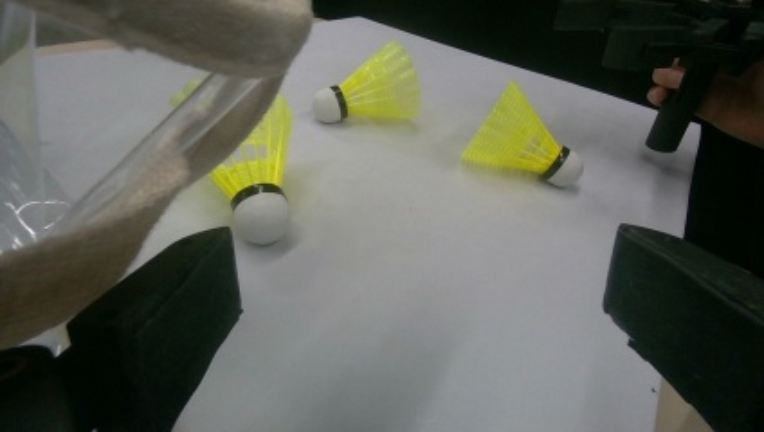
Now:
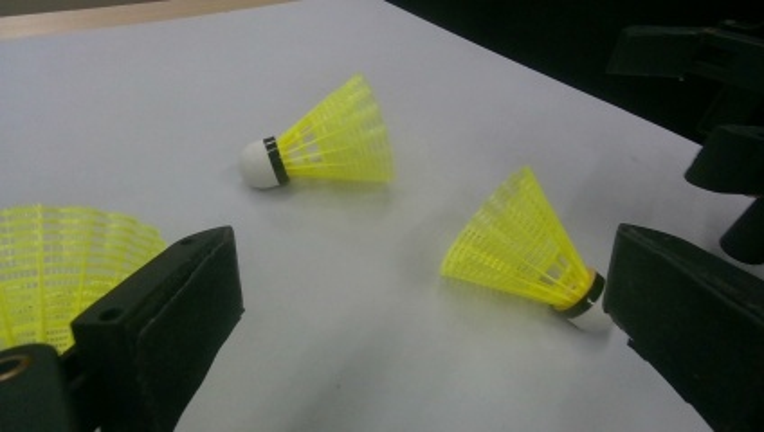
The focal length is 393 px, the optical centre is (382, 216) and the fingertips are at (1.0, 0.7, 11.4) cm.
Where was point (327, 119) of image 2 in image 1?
[374, 68]
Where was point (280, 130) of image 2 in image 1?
[340, 81]
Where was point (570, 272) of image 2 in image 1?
[546, 143]
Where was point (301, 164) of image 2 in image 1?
[357, 101]
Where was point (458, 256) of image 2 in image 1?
[472, 147]
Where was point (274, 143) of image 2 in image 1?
[338, 87]
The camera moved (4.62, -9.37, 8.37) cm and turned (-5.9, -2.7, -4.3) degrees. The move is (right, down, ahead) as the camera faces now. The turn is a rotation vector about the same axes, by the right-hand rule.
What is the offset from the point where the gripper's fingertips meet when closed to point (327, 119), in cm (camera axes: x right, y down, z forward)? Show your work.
In image 1: (374, 68)
Lens distortion: small
Corrected for the turn = (374, 68) rotated by (5.9, 2.7, 4.3) degrees = (406, 20)
Disparity in y = 20 - 119 = -99 px
Pixels from centre = 20 - 216 = -196 px
Depth = (focal length · move down - pixels from centre · move ahead) / disparity = (393 · (-9.37) - (-196) · 8.37) / (-99) = (-3682.41 - (-1640.52)) / (-99) = -2041.89 / (-99) = 20.6 cm
Right of the camera = (x - centre x) · depth / focal length = (327 - 382) · 20.6 / 393 = -2.9 cm
Down from the camera = (y - centre y) · depth / focal length = (119 - 216) · 20.6 / 393 = -5.1 cm
From the fingertips = (right, down, depth) - fingertips = (-2.9, -5.1, 20.6) - (1.0, 0.7, 11.4) = (-3.9, -5.8, 9.2) cm
Between the fingers? no
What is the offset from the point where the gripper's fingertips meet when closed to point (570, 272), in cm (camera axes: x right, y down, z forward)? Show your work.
In image 1: (546, 143)
Lens distortion: small
Corrected for the turn = (546, 143) rotated by (5.9, 2.7, 4.3) degrees = (579, 112)
Disparity in y = 112 - 272 = -160 px
Pixels from centre = 112 - 216 = -104 px
Depth = (focal length · move down - pixels from centre · move ahead) / disparity = (393 · (-9.37) - (-104) · 8.37) / (-160) = (-3682.41 - (-870.48)) / (-160) = -2811.93 / (-160) = 17.6 cm
Right of the camera = (x - centre x) · depth / focal length = (570 - 382) · 17.6 / 393 = 8.4 cm
Down from the camera = (y - centre y) · depth / focal length = (272 - 216) · 17.6 / 393 = 2.5 cm
From the fingertips = (right, down, depth) - fingertips = (8.4, 2.5, 17.6) - (1.0, 0.7, 11.4) = (7.4, 1.8, 6.2) cm
Between the fingers? no
